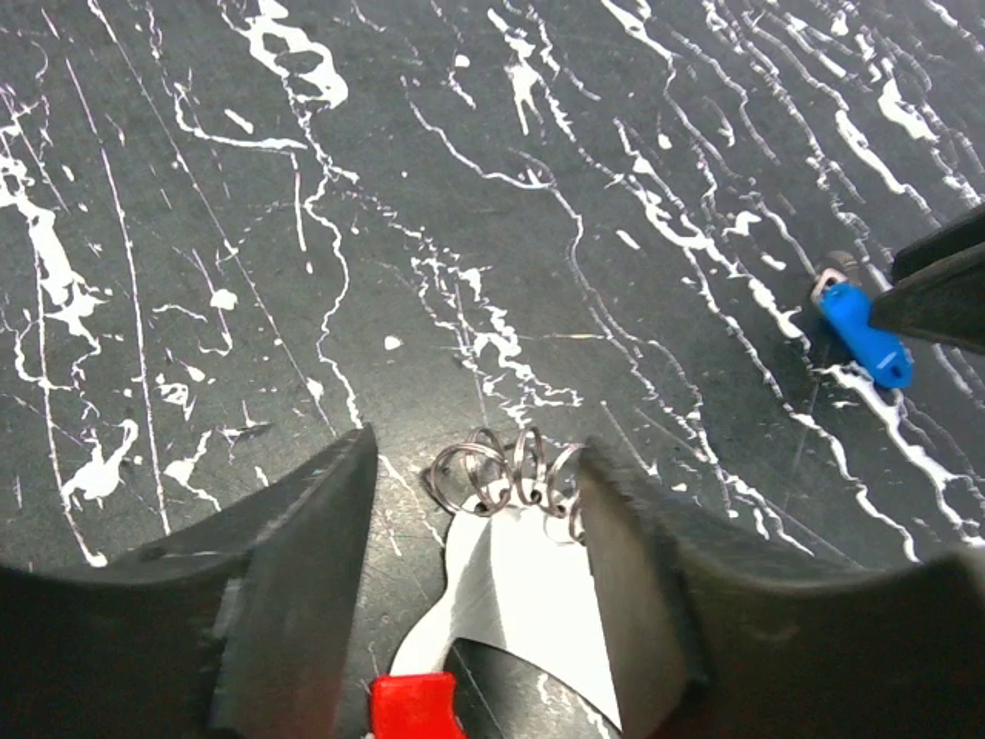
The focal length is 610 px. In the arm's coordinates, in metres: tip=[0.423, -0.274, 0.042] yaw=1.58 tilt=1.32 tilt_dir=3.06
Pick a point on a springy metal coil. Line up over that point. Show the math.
Springy metal coil: at (484, 445)
Where the gripper would land: (446, 474)
Offset right in the picture ≈ 0.011 m
Offset up in the picture ≈ 0.010 m
Picture right, in the arm's axes = (cos(yaw), sin(yaw)) = (cos(1.58), sin(1.58)) = (-0.009, 1.000)
Picture up, in the arm's axes = (-sin(yaw), cos(yaw)) = (-1.000, -0.009)
Move = offset right × picture right + offset up × picture up = 0.011 × (-0.009, 1.000) + 0.010 × (-1.000, -0.009) = (-0.010, 0.011) m
New position = tip + move = (0.423, -0.274) + (-0.010, 0.011) = (0.413, -0.263) m
Length of the move = √((-0.010)² + 0.011²) = 0.015 m
Lined up to begin with (within 0.02 m)? 0.015 < 0.02, so yes
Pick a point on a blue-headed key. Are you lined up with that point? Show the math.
Blue-headed key: at (842, 304)
Where the gripper would land: (446, 474)
Offset right in the picture ≈ 0.161 m
Offset up in the picture ≈ 0.082 m
Picture right, in the arm's axes = (cos(yaw), sin(yaw)) = (cos(1.58), sin(1.58)) = (-0.009, 1.000)
Picture up, in the arm's axes = (-sin(yaw), cos(yaw)) = (-1.000, -0.009)
Move = offset right × picture right + offset up × picture up = 0.161 × (-0.009, 1.000) + 0.082 × (-1.000, -0.009) = (-0.083, 0.160) m
New position = tip + move = (0.423, -0.274) + (-0.083, 0.160) = (0.340, -0.114) m
Length of the move = √((-0.083)² + 0.160²) = 0.180 m
Lined up (within 0.02 m)? 0.180 ≥ 0.02, so no
